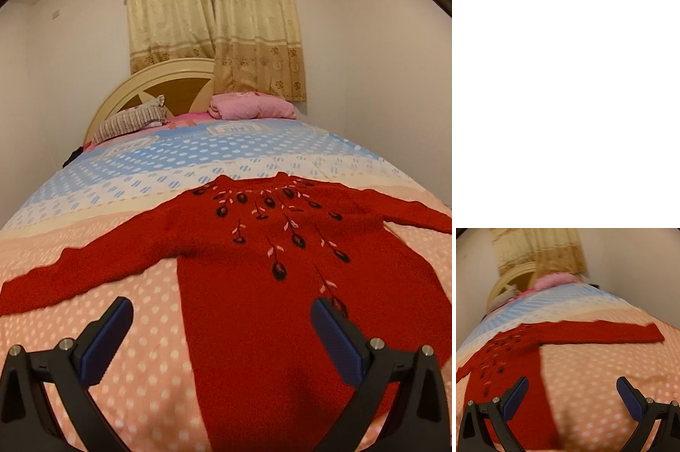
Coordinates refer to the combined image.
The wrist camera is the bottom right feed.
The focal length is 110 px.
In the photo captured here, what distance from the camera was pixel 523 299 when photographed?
1085 mm

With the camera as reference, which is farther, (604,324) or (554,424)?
(604,324)

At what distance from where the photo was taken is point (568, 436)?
0.378 ft

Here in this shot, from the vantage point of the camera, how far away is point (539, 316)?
1.726ft

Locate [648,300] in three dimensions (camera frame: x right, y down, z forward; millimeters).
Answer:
(1042, -532, 1012)

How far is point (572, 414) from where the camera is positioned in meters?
0.147

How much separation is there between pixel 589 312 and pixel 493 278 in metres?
2.061

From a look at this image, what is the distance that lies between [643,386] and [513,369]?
1.008 feet

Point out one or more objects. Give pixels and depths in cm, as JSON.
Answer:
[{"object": "sweater", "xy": [505, 359], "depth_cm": 29.4}]

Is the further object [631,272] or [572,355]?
[631,272]

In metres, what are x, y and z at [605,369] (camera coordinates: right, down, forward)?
(0.077, 0.059, 0.200)

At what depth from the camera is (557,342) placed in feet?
0.984

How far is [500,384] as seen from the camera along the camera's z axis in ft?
0.726

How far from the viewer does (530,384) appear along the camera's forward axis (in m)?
0.205

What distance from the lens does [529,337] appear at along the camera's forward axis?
348 mm

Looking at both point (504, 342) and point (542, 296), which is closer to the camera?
point (504, 342)

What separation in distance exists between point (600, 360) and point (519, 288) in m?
1.914

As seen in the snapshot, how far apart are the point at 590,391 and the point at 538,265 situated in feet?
6.154
